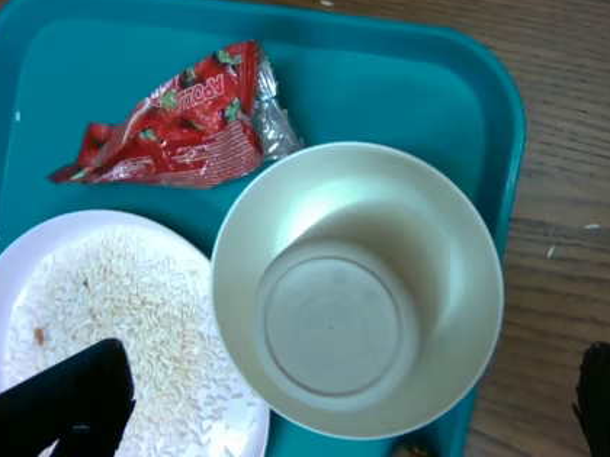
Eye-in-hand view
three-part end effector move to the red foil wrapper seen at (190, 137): 7.8 centimeters to the left / 0.3 centimeters up / 14.2 centimeters forward
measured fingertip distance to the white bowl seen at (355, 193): 9.8 centimeters
